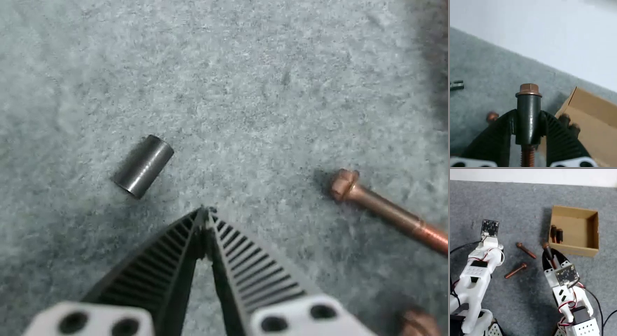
When the copper bolt at [389, 213] and pixel [233, 129] are compared by distance to the camera, the closer is the copper bolt at [389, 213].
The extra depth of pixel [305, 32] over the short dark sleeve at [143, 166] is 0.044 m.
The range from the camera to pixel [218, 216] is 0.118 m.
The distance separating the copper bolt at [389, 213] and the short dark sleeve at [143, 166] is roughly 0.130 m.
